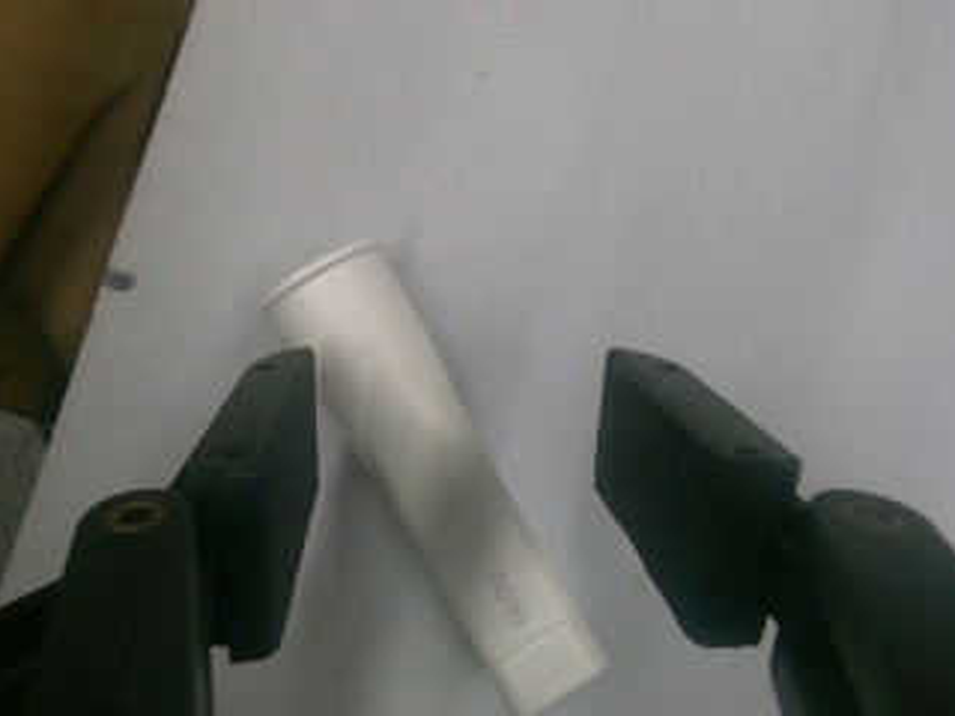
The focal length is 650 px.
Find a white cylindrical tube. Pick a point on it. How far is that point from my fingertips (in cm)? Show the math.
Where the fingertips would meet: pixel (438, 407), depth ~ 11.2 cm
White cylindrical tube: pixel (341, 308), depth ~ 11.1 cm
Forward = object depth - fingertip depth = 11.1 - 11.2 = -0.1 cm
Right of the fingertips ~ -1.7 cm
Down from the fingertips ~ -1.7 cm
Distance = sqrt(forward**2 + right**2 + down**2) = sqrt((-0.1)**2 + (-1.7)**2 + (-1.7)**2) = 2.4 cm
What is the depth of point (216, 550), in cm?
7.1
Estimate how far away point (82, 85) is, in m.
0.165
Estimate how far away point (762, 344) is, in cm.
13.5
